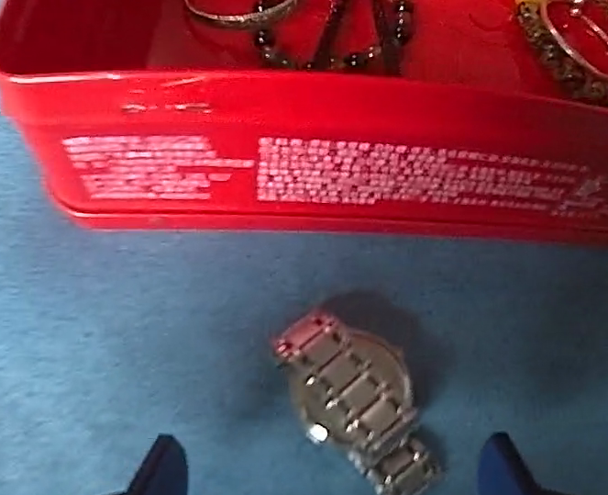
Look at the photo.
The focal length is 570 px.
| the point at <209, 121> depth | 110 mm |
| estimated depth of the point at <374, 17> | 191 mm |
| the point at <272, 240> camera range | 158 mm |
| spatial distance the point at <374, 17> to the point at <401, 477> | 152 mm |
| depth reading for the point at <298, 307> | 151 mm |
